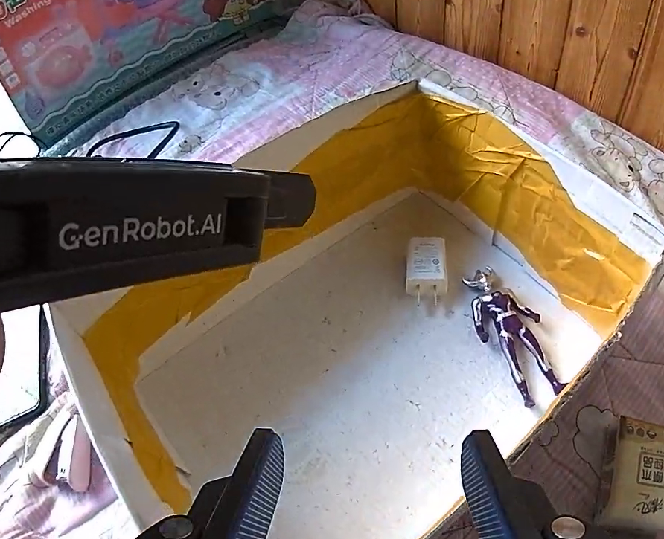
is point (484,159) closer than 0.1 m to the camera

No

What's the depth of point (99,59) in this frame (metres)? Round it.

0.60 m

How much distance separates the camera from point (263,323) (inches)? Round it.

14 in

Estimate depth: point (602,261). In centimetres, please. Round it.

27 cm

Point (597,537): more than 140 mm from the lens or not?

No

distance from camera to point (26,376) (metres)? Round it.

0.34 m

